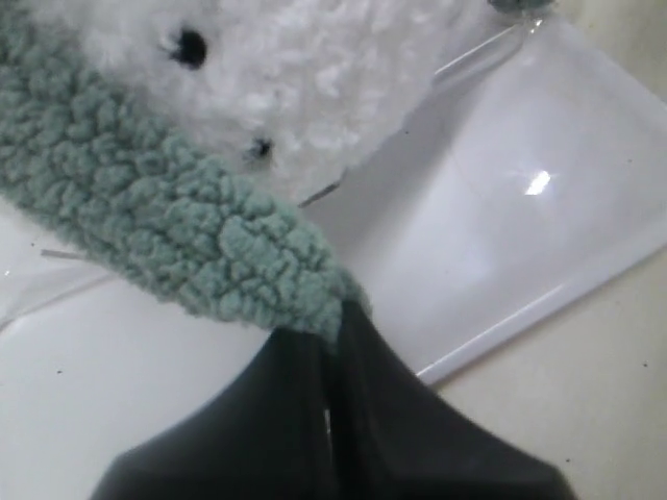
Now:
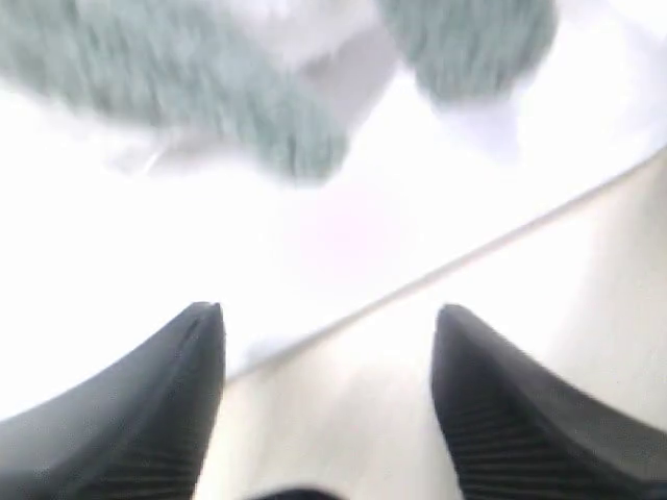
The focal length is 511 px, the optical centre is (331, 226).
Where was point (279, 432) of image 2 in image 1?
out of view
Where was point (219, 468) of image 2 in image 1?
out of view
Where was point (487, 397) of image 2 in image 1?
on the gripper
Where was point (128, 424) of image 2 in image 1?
on the gripper
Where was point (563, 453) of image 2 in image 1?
on the gripper
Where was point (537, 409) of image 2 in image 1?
on the gripper
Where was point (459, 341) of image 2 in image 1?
on the gripper
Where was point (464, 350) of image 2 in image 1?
on the gripper
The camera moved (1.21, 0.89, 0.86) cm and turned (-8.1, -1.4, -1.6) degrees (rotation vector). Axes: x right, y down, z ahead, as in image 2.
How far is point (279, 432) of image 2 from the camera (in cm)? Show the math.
Match in image 1: out of view, so can't triangulate
Depth by eye ≈ 14.0 cm
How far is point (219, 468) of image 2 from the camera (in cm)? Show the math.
Match in image 1: out of view, so can't triangulate
Depth by eye ≈ 14.2 cm
